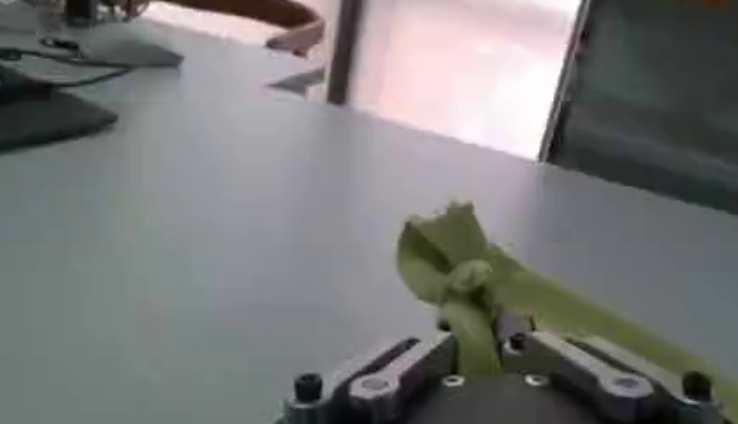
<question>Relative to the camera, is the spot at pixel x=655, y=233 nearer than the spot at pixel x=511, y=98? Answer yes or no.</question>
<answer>yes</answer>
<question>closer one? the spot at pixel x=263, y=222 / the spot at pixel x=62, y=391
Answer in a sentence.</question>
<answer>Between the spot at pixel x=263, y=222 and the spot at pixel x=62, y=391, the lens is nearest to the spot at pixel x=62, y=391.</answer>
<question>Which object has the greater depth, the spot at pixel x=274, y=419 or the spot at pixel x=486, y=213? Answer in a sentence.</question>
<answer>Of the two, the spot at pixel x=274, y=419 and the spot at pixel x=486, y=213, the farther is the spot at pixel x=486, y=213.</answer>
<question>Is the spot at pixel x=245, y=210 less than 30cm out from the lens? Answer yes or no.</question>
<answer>no</answer>
